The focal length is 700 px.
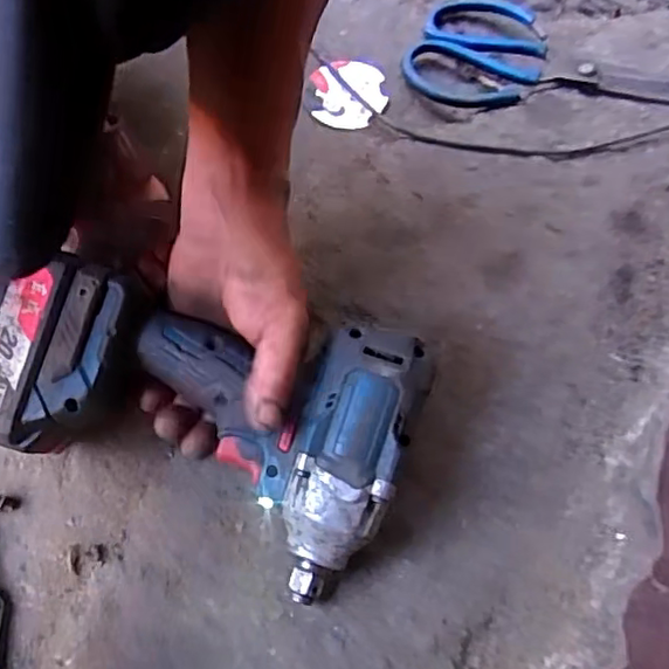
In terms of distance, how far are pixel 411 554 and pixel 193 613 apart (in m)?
0.127

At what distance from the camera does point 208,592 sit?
0.377 metres

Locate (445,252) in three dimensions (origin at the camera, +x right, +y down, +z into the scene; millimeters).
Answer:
(69, -54, 508)

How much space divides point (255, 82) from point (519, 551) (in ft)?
0.965

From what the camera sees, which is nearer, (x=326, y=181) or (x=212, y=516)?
(x=212, y=516)

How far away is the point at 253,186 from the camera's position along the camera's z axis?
375mm

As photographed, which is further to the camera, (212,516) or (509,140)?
(509,140)

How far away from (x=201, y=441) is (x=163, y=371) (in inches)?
1.78

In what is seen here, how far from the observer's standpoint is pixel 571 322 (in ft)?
1.608

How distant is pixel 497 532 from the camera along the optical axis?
415mm

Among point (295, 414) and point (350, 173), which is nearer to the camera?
point (295, 414)

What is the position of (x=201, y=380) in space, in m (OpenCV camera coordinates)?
(-0.075, 0.026, 0.379)

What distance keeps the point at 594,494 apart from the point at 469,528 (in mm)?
77

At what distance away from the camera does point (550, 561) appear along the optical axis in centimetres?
41.6

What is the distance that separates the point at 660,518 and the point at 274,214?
0.269 meters

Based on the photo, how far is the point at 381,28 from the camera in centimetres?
62.4

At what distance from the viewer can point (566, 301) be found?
496 millimetres

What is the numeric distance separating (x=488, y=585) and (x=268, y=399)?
0.166m

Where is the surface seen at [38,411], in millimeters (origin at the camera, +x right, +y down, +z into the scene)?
(-163, 42, 357)

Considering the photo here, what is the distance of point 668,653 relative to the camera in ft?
1.279

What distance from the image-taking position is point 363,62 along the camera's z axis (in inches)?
23.79
